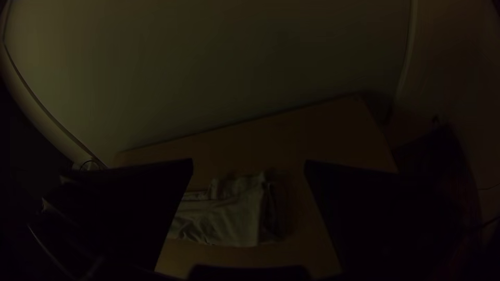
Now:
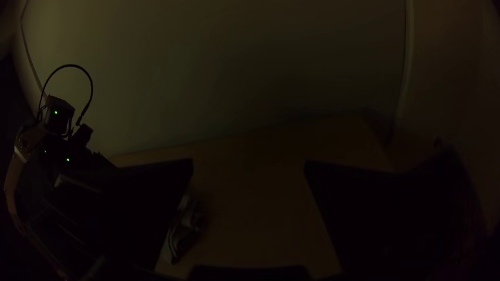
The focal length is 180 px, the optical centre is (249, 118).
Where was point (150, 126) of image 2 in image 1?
[155, 120]
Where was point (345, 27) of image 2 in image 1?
[348, 14]
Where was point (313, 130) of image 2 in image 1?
[317, 115]
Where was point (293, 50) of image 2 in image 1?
[295, 39]
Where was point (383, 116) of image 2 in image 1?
[383, 96]
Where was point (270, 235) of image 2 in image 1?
[284, 220]
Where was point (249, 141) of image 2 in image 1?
[255, 128]
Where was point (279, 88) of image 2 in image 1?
[282, 75]
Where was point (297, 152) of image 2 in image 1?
[302, 138]
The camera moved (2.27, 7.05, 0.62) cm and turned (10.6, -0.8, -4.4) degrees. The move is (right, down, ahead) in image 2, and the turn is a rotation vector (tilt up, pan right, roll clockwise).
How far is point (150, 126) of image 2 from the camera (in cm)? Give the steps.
Match in image 1: (155, 120)
Lens distortion: too large to triangulate
Estimated depth ≈ 63.9 cm
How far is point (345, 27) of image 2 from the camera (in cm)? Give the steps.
Match in image 1: (348, 14)
Lens distortion: too large to triangulate
Estimated depth ≈ 41.0 cm
